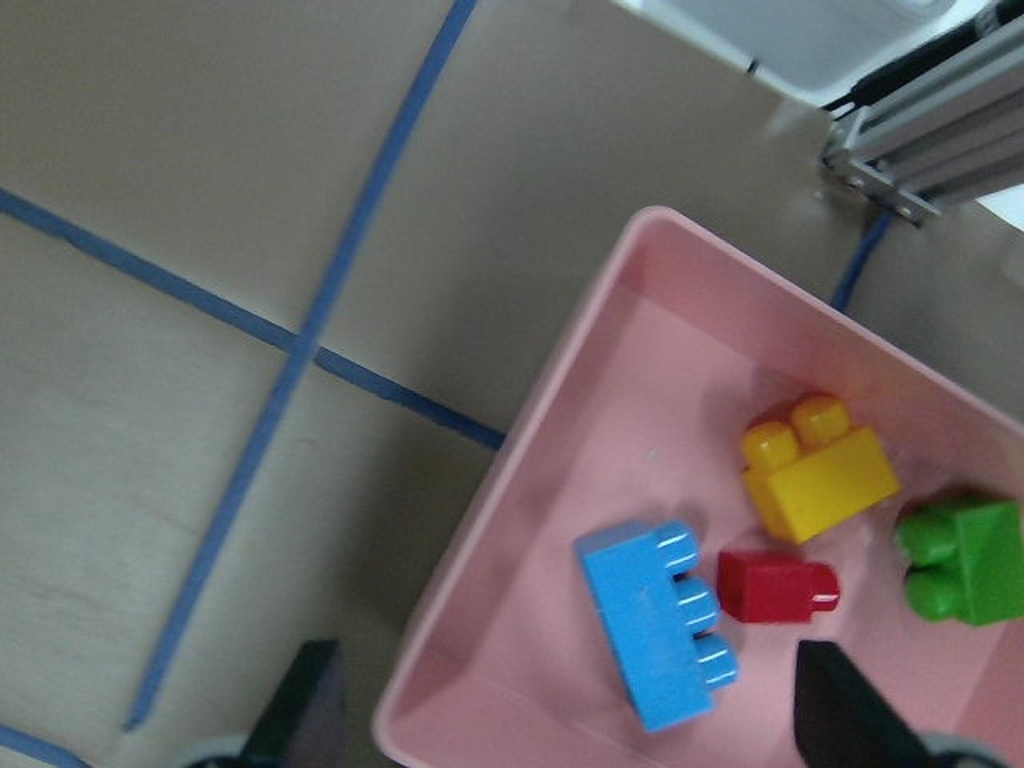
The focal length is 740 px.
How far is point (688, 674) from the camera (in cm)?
36.6
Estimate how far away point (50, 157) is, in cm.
36.0
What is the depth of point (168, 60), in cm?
36.5
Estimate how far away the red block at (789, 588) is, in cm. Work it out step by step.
True size ≈ 6.0 cm
Edge pixels: (717, 588), (839, 588)
Size in pixels = 839 - 717 = 122 px
Depth = focal length · true size / size in pixels = 740 · 6.0 / 122 = 36.4 cm
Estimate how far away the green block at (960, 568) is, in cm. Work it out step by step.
True size ≈ 6.4 cm
Edge pixels: (960, 498), (960, 620)
Size in pixels = 620 - 498 = 122 px
Depth = focal length · true size / size in pixels = 740 · 6.4 / 122 = 38.8 cm
